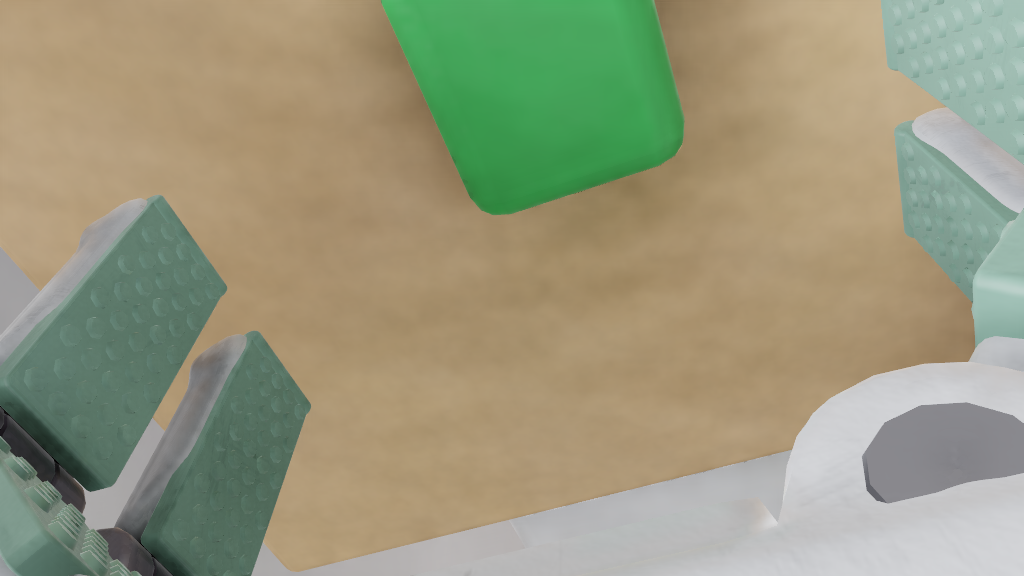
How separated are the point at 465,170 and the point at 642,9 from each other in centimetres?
4.8

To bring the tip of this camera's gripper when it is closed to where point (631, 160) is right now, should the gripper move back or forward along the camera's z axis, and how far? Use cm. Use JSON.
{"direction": "forward", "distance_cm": 3.3}

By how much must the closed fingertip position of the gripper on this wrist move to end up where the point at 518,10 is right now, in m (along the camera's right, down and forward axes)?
(-0.003, -0.039, 0.016)

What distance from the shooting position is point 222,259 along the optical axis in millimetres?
208

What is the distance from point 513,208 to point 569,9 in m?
0.044

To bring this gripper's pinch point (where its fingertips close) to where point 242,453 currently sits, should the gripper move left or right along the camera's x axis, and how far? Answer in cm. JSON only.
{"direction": "left", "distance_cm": 4.9}

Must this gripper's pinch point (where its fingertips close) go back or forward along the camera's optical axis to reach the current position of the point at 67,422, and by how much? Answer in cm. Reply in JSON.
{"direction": "back", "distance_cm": 3.3}

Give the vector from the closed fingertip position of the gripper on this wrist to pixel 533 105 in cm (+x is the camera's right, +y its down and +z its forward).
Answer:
(0.0, -2.4, 2.6)

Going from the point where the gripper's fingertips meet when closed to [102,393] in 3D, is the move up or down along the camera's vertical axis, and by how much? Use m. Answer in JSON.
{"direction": "down", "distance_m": 0.027}

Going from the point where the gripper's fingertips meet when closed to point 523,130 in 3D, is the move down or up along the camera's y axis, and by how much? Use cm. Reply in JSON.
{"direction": "up", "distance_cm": 1.9}

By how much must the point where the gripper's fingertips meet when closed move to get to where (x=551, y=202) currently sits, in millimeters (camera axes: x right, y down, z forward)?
(6, -9, 70)

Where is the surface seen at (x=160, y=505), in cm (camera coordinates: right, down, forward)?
(-5.0, 3.1, 11.0)

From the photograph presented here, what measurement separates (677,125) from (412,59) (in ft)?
0.182

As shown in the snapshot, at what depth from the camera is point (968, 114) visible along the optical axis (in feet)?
0.303

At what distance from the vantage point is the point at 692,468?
25.5 centimetres

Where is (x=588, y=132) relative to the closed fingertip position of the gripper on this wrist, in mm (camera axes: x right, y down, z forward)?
(11, -19, 29)

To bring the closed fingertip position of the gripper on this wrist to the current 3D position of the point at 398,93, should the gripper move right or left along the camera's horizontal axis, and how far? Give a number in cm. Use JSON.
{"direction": "left", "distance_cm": 3.1}

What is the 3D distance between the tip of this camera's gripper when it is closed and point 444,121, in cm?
4.1

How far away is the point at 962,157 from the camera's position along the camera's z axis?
0.347 feet

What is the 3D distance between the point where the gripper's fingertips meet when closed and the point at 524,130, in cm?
3.5
